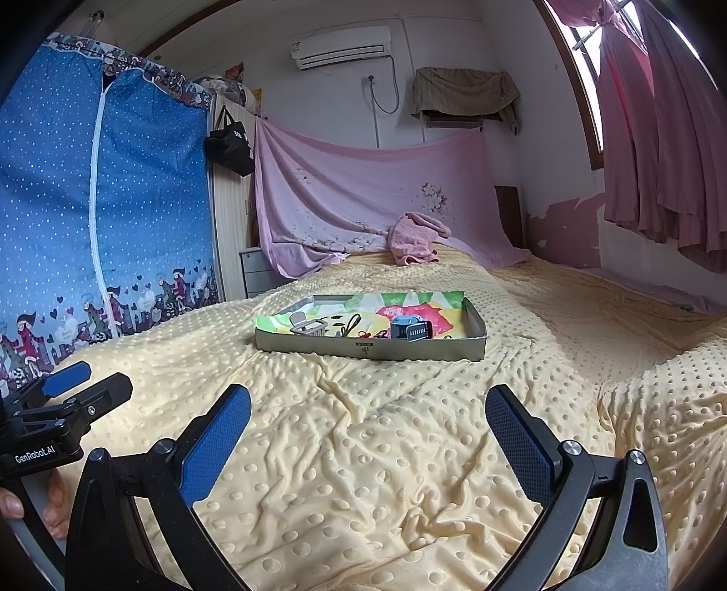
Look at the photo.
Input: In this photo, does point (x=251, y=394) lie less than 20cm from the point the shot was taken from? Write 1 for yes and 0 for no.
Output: 0
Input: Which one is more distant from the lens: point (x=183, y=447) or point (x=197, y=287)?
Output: point (x=197, y=287)
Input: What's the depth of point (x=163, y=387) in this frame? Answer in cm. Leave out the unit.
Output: 27.4
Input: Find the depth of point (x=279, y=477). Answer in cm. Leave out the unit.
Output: 18.0
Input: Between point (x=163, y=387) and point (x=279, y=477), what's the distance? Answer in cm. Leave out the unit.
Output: 21.2
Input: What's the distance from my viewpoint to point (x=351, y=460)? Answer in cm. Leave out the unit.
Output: 19.3
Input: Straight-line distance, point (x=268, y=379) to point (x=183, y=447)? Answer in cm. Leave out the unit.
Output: 28.2
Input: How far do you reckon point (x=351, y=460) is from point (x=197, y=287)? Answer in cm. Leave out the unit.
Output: 122.9
